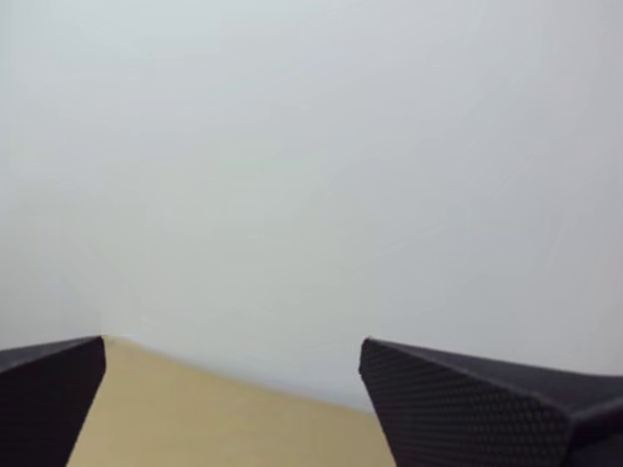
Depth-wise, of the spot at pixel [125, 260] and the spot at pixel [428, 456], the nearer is the spot at pixel [428, 456].
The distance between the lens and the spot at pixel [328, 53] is five hundred sixty-seven millimetres.
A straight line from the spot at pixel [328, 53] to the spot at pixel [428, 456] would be five hundred seventy-one millimetres long.
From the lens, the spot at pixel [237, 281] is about five hundred seventy-one millimetres away.
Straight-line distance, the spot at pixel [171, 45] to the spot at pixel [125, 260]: three hundred sixteen millimetres.
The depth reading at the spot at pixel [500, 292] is five hundred ninety-nine millimetres.
